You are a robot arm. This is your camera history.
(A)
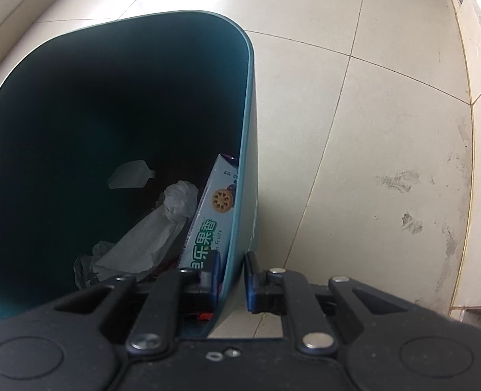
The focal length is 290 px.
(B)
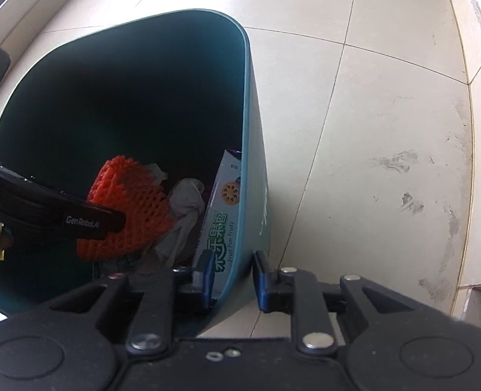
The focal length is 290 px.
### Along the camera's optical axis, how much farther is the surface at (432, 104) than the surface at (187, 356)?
Roughly 36.6 cm.

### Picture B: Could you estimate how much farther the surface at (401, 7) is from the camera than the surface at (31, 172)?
That's about 27.2 cm.

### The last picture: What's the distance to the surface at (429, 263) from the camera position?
About 34.7 cm.

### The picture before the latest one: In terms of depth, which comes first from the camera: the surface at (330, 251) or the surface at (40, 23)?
The surface at (330, 251), it seems.

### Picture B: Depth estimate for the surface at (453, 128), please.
Its depth is about 39.8 cm.

